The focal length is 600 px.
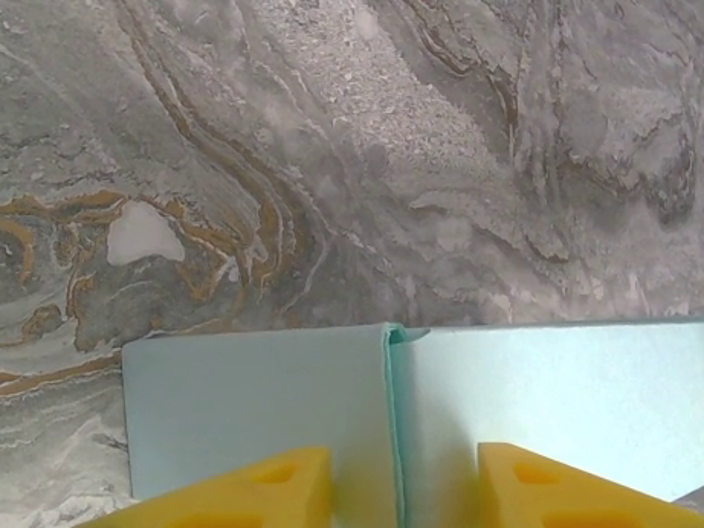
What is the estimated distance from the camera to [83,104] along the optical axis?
164mm

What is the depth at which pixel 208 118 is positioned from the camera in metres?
0.188

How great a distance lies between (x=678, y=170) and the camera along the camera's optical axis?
43.7 centimetres

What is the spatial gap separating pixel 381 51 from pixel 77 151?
129 mm

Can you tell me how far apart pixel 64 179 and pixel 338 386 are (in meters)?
0.104

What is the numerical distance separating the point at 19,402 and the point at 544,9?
0.320 meters

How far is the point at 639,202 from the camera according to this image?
384 mm

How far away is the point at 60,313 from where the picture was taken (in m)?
0.154

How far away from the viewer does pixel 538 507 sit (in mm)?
69

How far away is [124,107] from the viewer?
6.73 inches

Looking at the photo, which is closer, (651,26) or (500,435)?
(500,435)

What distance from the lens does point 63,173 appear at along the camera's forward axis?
0.159 meters

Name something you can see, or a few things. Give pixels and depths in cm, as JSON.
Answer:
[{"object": "box", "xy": [584, 391], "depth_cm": 11.7}]

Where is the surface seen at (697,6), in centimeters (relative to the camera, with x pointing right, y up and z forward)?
(31.4, 23.4, 51.7)

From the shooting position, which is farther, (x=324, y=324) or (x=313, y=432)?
(x=324, y=324)

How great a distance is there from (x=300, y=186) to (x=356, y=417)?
127 millimetres

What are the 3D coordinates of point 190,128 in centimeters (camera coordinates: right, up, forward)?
(-4.8, 4.1, 18.3)

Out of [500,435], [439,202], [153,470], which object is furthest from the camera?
[439,202]
